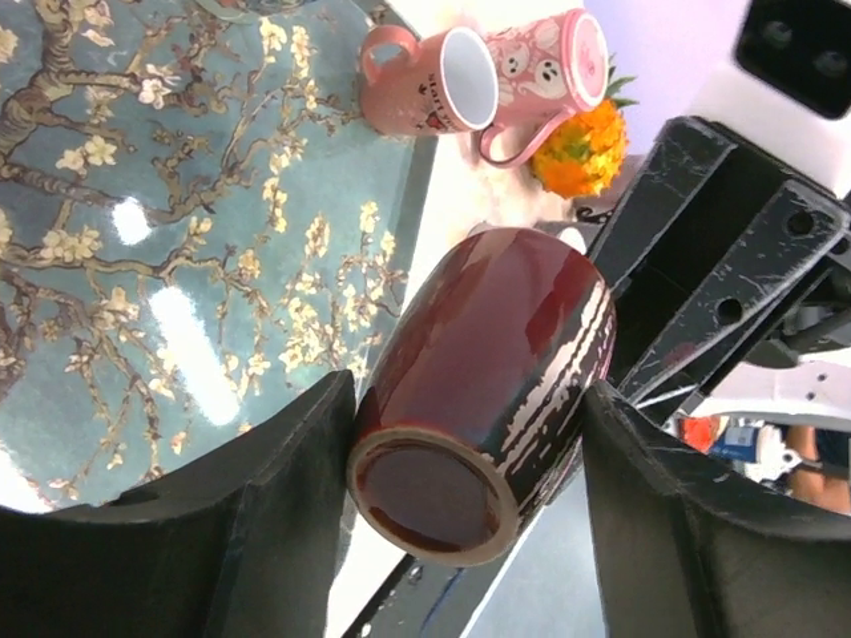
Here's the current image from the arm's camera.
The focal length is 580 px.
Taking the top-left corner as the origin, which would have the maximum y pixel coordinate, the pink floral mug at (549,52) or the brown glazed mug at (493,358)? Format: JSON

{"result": "the brown glazed mug"}

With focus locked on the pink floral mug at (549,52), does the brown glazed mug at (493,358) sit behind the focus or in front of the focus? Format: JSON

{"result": "in front of the focus"}

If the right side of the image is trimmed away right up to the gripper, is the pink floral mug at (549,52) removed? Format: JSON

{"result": "yes"}

